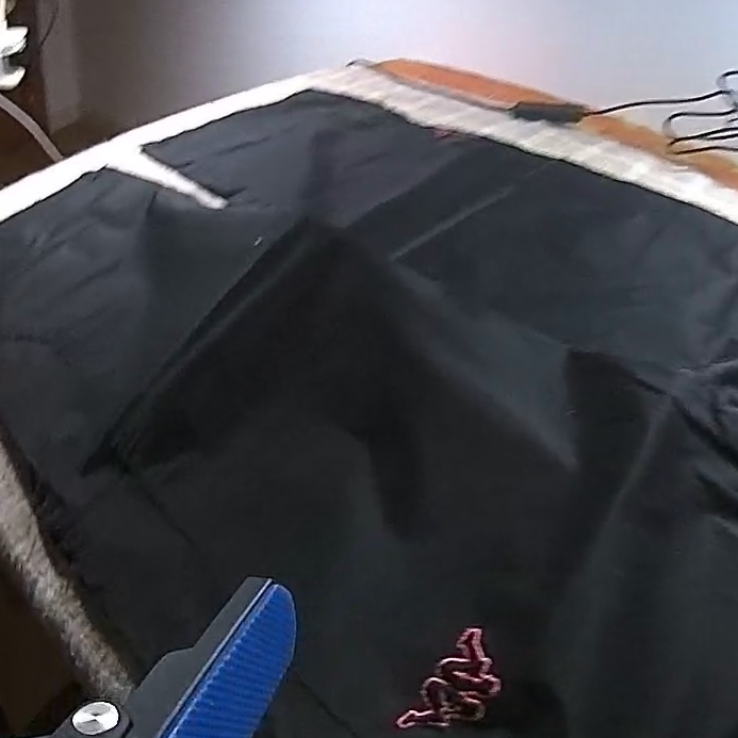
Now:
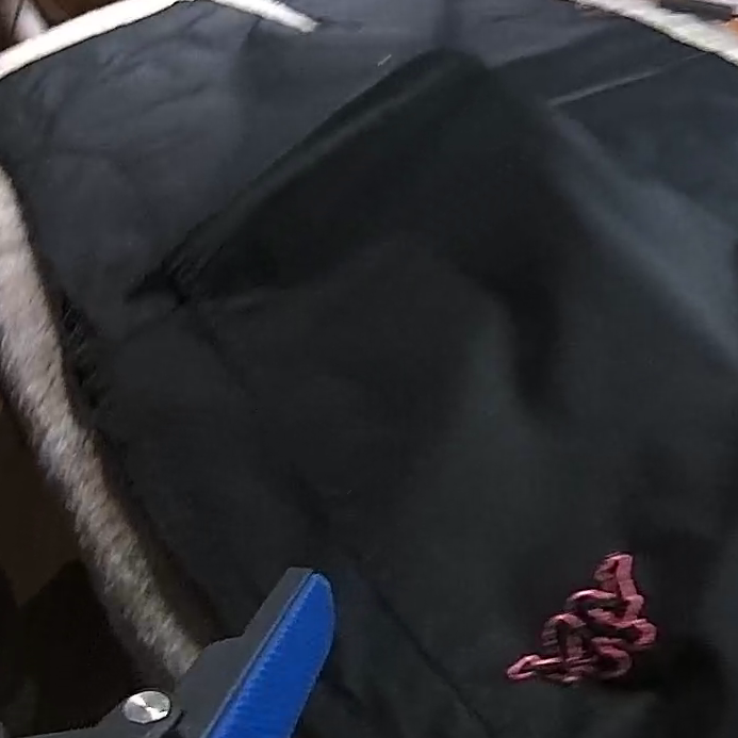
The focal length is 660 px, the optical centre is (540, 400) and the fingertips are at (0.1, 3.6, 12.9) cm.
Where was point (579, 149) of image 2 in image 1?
[425, 298]
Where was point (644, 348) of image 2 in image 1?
[483, 462]
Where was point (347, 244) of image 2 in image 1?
[246, 409]
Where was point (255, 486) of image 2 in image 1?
[199, 608]
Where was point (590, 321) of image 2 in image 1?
[437, 445]
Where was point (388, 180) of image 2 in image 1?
[272, 351]
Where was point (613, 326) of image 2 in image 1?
[456, 447]
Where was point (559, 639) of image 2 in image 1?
[432, 695]
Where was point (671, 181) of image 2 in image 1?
[507, 310]
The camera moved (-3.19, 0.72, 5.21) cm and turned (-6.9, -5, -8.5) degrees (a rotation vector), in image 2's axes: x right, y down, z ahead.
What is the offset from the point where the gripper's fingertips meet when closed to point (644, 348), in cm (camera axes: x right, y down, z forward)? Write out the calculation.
Match in image 1: (483, 462)
Lens distortion: small
With the camera's turn undone = (483, 462) rotated by (6.9, 5, 8.5) degrees = (538, 378)
Disparity in x = 538 - 644 = -106 px
Pixels from centre = 538 - 540 = -2 px
Depth = (focal length × move right - pixels from centre × move ahead) / disparity = (660 × (-3.19) - (-2) × 5.21) / (-106) = (-2105.4 - (-10.42)) / (-106) = -2094.98 / (-106) = 19.8 cm
Right of the camera = (x - centre x) × depth / focal length = (644 - 540) × 19.8 / 660 = 3.1 cm
Down from the camera = (y - centre y) × depth / focal length = (348 - 400) × 19.8 / 660 = -1.6 cm
From the fingertips = (right, down, depth) - fingertips = (3.1, -1.6, 19.8) - (0.1, 3.6, 12.9) = (3.0, -5.2, 6.9) cm
Would closing now pinch that exact spot? no
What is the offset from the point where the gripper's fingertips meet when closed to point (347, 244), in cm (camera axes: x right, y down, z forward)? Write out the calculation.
Match in image 1: (246, 409)
Lens distortion: too large to triangulate
Depth ≈ 20.0 cm
Right of the camera ≈ -6.2 cm
Down from the camera ≈ -5.0 cm
From the fingertips = (right, down, depth) - fingertips = (-6.2, -5.0, 20.0) - (0.1, 3.6, 12.9) = (-6.3, -8.6, 7.1) cm
Would closing now pinch that exact spot? no
